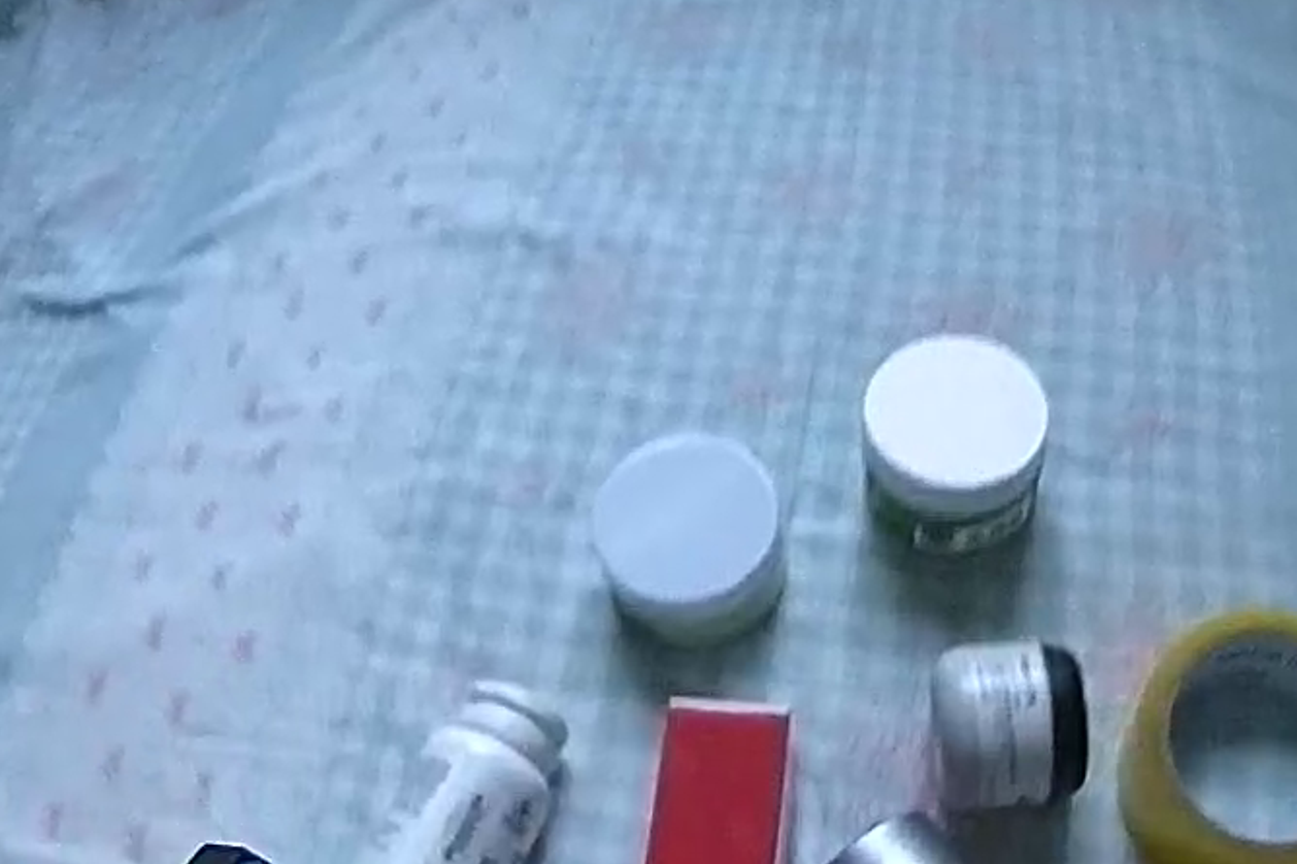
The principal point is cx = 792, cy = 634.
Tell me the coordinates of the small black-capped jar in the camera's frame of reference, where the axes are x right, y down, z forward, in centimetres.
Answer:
(6.6, 6.3, 36.9)
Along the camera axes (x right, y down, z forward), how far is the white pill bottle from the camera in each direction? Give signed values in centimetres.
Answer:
(-11.2, 10.2, 36.5)
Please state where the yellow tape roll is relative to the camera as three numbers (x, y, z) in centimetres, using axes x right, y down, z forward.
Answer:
(16.7, 8.1, 40.5)
